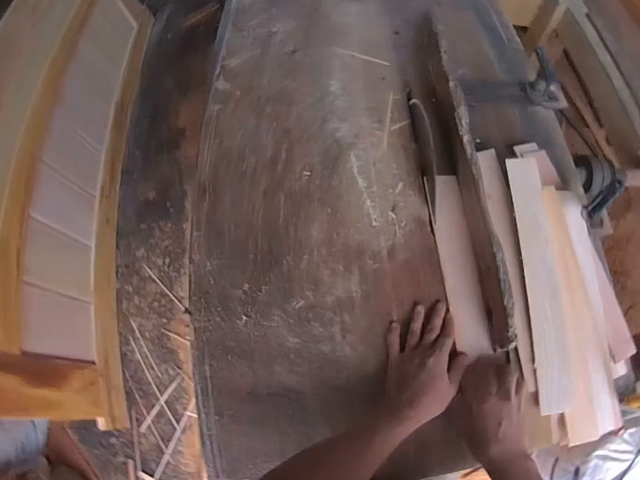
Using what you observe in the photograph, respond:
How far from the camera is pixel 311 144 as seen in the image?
67.9cm

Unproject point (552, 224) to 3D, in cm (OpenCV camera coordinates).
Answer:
(34.1, -2.7, 52.6)

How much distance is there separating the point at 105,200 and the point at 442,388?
1.642 m

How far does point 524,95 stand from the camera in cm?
70.8

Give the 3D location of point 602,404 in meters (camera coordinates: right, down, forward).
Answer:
(0.392, 0.237, 0.436)

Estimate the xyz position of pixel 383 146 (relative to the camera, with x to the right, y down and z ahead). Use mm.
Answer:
(103, -160, 671)

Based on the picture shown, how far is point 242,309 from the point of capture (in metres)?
0.576

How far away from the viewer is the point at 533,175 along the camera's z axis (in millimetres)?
555

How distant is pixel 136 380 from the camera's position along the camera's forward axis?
4.534 ft

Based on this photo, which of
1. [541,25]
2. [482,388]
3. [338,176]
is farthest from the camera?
[541,25]

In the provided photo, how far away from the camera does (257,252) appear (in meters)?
0.612

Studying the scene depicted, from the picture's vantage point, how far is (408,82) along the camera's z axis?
73.6 cm

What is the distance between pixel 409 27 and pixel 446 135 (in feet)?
1.047

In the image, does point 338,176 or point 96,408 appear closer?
point 338,176

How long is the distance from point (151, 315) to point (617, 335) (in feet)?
4.954

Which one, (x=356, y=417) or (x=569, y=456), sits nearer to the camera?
(x=356, y=417)

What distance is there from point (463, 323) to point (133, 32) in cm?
241.8

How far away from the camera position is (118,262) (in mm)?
1553

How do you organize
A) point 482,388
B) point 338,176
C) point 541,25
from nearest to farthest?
point 482,388 → point 338,176 → point 541,25

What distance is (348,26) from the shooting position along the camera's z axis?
2.622ft

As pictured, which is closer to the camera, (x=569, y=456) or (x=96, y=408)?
(x=569, y=456)

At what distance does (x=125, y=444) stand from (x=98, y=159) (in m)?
1.173

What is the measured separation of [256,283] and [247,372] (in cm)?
13.0
